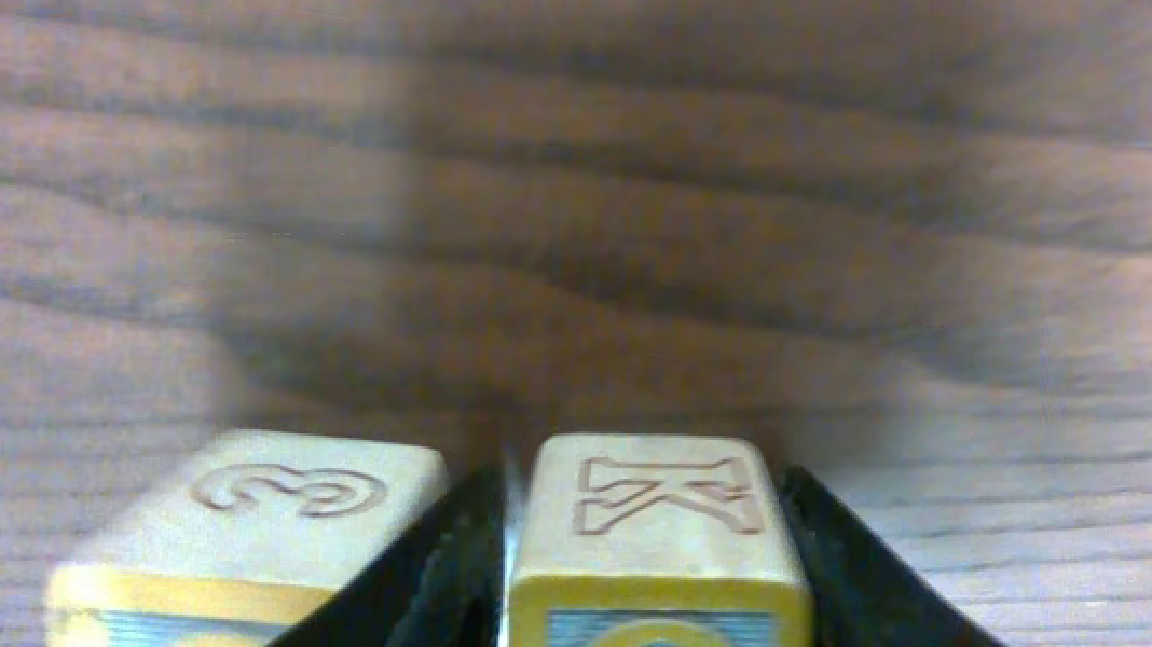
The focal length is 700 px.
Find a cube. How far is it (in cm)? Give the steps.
Position in the image: (656, 561)
Edges: (520, 540), (790, 540)
Span in the image = 790 - 520 = 270 px
Actual span ~ 2.8 cm
Distance = focal length * actual span / span in the image = 700 * 2.8 / 270 = 7.3 cm
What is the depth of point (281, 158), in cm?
8.8
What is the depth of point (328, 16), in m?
0.09
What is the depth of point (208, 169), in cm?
8.8
